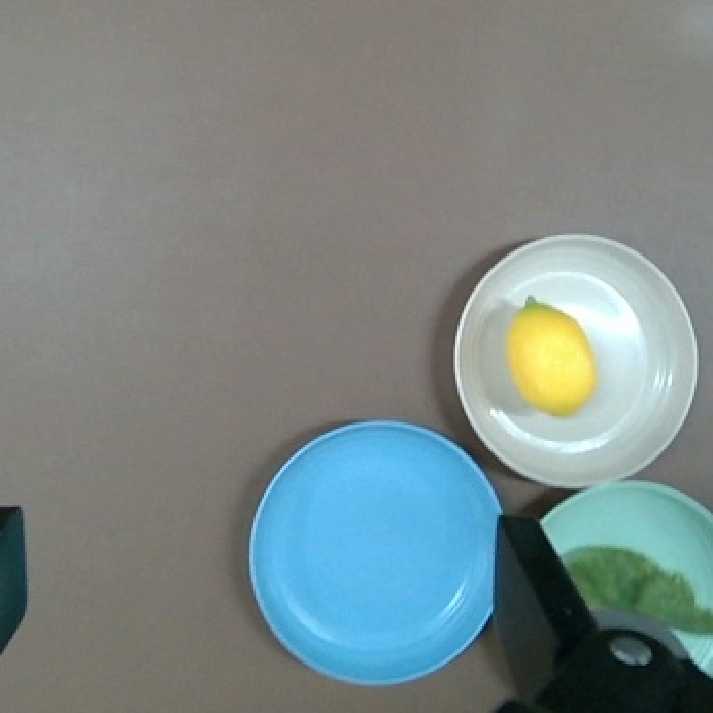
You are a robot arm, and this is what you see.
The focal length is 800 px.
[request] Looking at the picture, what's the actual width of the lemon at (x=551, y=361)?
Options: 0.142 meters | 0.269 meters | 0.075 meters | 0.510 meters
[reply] 0.075 meters
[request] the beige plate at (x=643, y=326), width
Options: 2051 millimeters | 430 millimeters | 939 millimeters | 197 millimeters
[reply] 197 millimeters
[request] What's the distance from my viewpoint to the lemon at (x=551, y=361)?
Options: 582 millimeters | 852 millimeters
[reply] 582 millimeters
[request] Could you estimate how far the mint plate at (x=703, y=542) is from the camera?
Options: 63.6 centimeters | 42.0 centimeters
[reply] 63.6 centimeters
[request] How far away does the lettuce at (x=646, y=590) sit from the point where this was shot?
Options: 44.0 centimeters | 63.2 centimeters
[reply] 63.2 centimeters
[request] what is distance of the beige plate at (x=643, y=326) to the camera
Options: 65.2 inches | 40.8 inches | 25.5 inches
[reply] 25.5 inches
